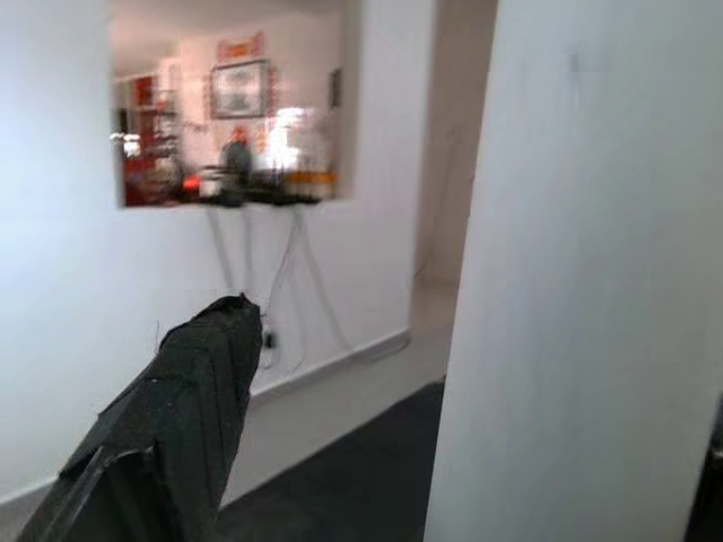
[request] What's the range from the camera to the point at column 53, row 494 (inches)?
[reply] I'd estimate 2.5 in.
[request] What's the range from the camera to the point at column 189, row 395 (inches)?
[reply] I'd estimate 2.7 in.
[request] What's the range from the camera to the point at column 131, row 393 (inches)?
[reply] I'd estimate 2.8 in.
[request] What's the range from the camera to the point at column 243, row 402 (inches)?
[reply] I'd estimate 3.5 in.
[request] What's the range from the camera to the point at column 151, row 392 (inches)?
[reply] I'd estimate 2.7 in.
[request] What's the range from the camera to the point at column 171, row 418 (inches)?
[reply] I'd estimate 2.6 in.
